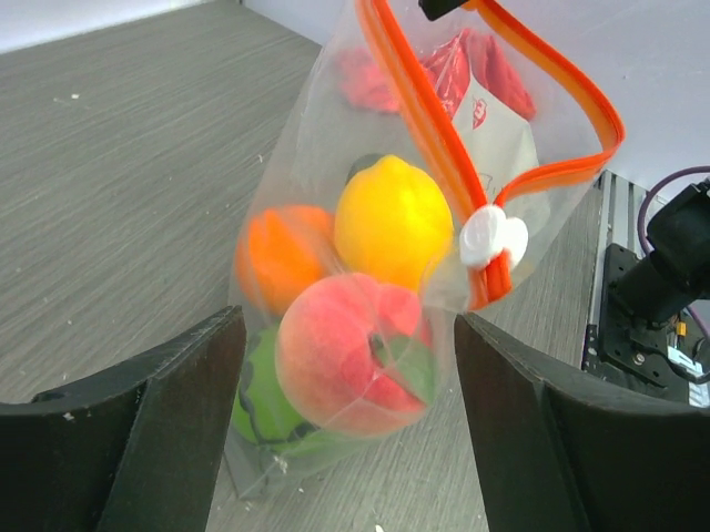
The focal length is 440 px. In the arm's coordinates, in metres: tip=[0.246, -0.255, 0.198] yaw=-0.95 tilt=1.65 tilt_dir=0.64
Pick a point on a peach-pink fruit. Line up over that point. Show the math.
Peach-pink fruit: pixel (334, 379)
Going straight down, the gripper lands at: (315, 405)
Error right in the image ≈ 0.005 m
Error up in the image ≈ 0.006 m
Image right, in the arm's axes = (cos(yaw), sin(yaw)) = (cos(-0.95), sin(-0.95)) = (0.582, -0.813)
Image up, in the arm's axes = (-sin(yaw), cos(yaw)) = (0.813, 0.582)
Move = error right * image right + error up * image up = 0.005 * (0.582, -0.813) + 0.006 * (0.813, 0.582) = (0.008, -0.001) m
Target = tip + move = (0.246, -0.255) + (0.008, -0.001) = (0.254, -0.256) m
Distance to move = sqrt(0.008^2 + (-0.001)^2) = 0.008 m
Already lined up (within 0.02 m)? 0.008 < 0.02, so yes
